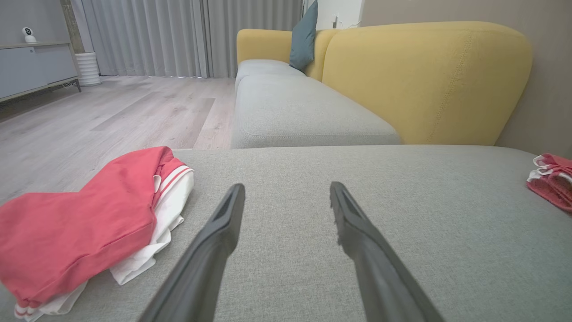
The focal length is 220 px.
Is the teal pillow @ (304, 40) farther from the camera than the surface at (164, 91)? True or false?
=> false
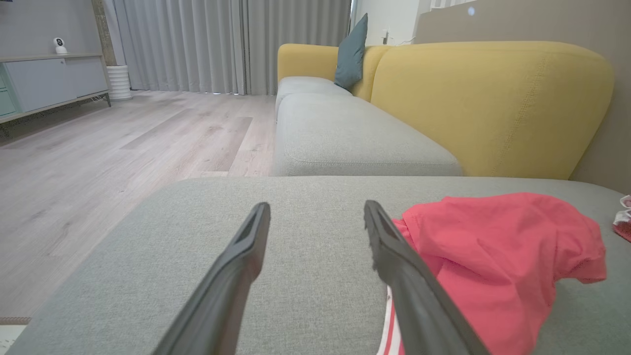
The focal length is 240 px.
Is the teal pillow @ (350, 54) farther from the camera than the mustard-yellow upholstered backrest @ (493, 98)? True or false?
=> true
